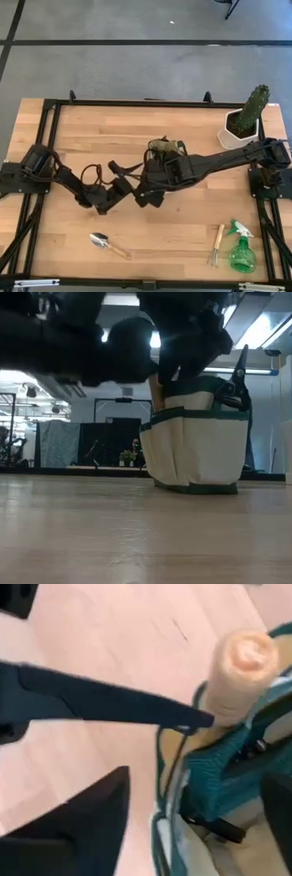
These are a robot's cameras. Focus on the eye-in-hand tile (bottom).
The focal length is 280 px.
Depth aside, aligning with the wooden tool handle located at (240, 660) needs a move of 10 mm right and 46 mm up.
